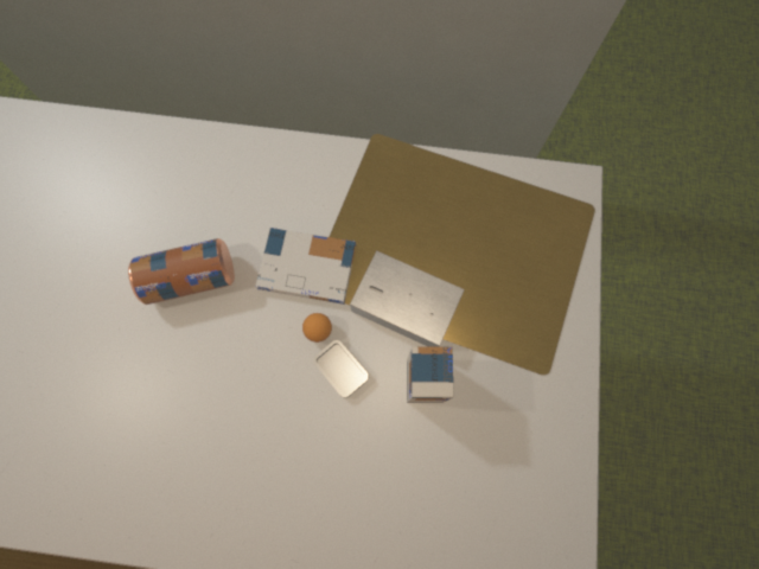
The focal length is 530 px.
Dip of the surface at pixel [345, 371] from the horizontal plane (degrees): 0°
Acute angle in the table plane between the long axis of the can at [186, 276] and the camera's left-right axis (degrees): 14°
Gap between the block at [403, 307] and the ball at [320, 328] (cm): 3.2 cm
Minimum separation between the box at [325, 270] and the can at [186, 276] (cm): 3.0 cm
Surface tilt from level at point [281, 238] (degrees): 0°
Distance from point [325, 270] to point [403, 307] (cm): 12.3 cm
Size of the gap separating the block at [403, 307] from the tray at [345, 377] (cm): 4.6 cm
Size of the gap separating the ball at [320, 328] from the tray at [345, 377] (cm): 0.8 cm
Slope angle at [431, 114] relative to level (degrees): 90°
